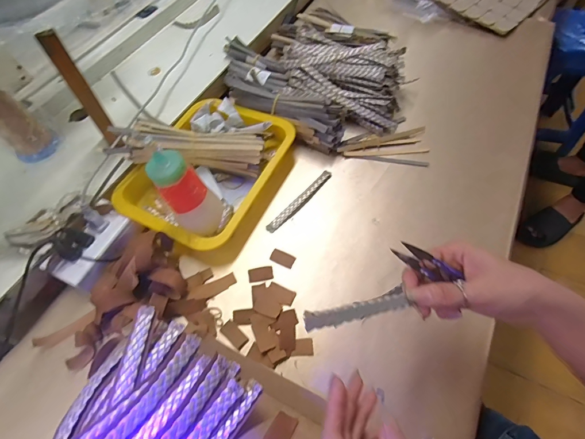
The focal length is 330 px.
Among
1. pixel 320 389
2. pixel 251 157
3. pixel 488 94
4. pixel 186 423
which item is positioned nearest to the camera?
pixel 186 423

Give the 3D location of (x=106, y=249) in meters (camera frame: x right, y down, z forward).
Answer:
(-0.246, 0.040, 0.436)

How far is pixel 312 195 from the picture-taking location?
507mm

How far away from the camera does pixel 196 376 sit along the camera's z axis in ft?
0.891

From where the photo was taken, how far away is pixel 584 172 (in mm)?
1265

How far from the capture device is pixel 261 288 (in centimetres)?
43.6

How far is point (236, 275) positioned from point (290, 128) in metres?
0.247

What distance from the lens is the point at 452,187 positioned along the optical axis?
536 mm

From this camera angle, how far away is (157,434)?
0.807ft

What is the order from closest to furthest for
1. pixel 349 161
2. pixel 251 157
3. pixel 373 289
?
pixel 373 289, pixel 251 157, pixel 349 161

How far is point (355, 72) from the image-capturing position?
54.1 cm

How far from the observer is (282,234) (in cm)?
47.6

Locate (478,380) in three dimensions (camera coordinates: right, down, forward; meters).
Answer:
(0.207, 0.180, 0.367)

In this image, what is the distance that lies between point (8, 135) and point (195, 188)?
0.331m

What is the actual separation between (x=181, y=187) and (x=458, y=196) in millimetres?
426

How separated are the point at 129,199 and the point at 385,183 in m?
0.385

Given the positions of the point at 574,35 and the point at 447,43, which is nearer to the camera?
the point at 447,43

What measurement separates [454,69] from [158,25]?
0.635 metres

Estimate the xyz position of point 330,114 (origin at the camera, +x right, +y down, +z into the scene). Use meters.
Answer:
(0.059, -0.162, 0.508)

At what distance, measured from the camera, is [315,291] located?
1.408 ft

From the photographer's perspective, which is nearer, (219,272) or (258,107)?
(219,272)

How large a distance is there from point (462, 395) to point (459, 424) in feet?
0.098

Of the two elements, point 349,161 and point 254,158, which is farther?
point 349,161
